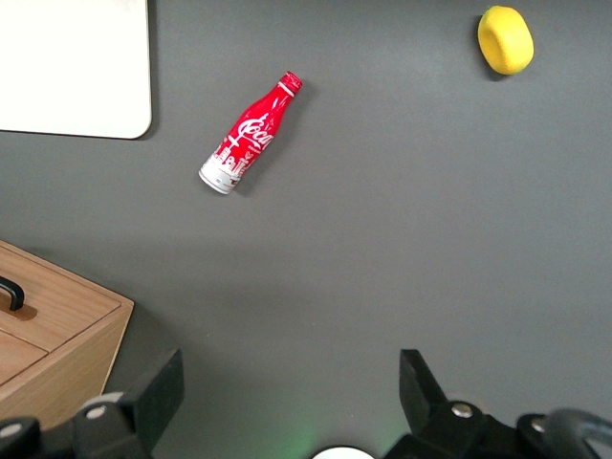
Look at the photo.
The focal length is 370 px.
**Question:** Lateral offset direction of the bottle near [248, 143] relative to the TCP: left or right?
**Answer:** left

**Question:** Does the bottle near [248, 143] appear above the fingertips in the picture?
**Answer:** yes

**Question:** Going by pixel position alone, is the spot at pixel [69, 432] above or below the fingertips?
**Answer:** below

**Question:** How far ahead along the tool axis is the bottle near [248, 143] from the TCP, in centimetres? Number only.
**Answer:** 35

